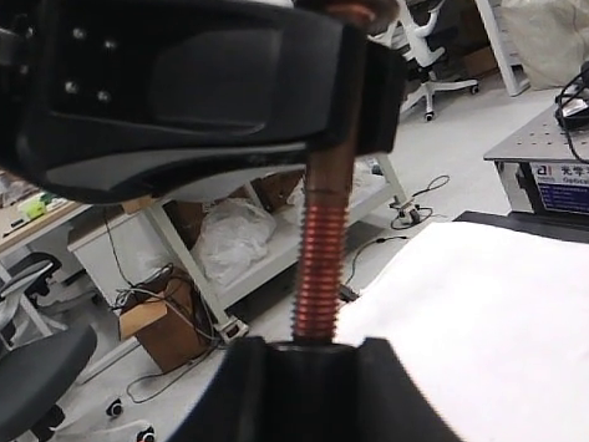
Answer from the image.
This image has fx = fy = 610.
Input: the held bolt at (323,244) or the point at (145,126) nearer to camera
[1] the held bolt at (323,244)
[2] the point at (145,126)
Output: [1] the held bolt at (323,244)
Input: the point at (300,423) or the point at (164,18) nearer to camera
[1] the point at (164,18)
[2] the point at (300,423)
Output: [2] the point at (300,423)
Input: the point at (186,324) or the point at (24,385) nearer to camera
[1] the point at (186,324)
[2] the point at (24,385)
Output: [2] the point at (24,385)
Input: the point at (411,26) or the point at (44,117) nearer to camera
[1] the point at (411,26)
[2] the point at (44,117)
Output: [2] the point at (44,117)
